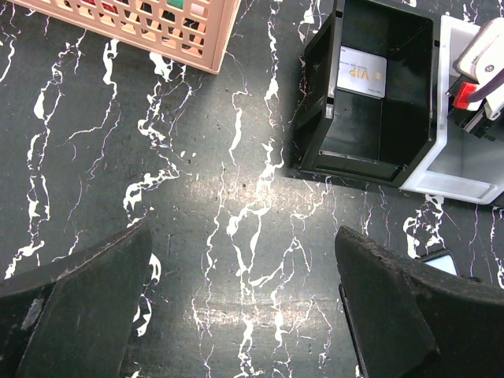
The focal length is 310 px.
Is the white chip card at pixel (363, 70) beyond where the jaws end up after a 20 in advance along their pointing direction? (yes/no)
no
Which way, and how far, should the hand shift sideways to be centered on the white chip card at pixel (363, 70)?
5.6 in to the right
